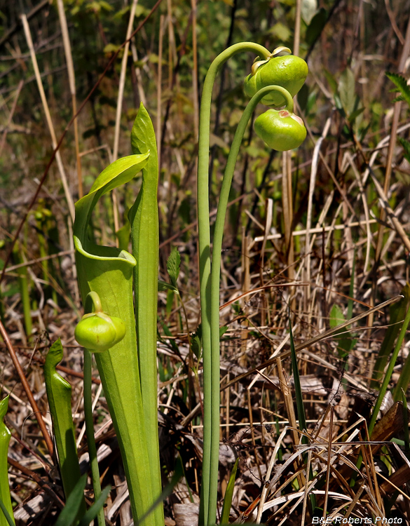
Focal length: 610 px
- Work out how far the nodding flower bud @ (277, 76) is from the camera's viewpoint. In inches, please.
- 16.0 inches
- Please estimate how far the green stem @ (218, 268) lies from the green pitcher leaf @ (62, 421). In inches, please.
- 6.3 inches
- Based on this photo, what's the distance between the serrated green leaf @ (174, 265) and the pitcher plant bud @ (280, 130), in inches?
- 7.2 inches
- Note to self: check how much farther the serrated green leaf @ (174, 265) is from the camera than the green stem @ (218, 268). In inches, please.
- 4.1 inches
- Distance from camera to the pitcher plant bud @ (280, 130): does it exceed 8 inches?
- yep
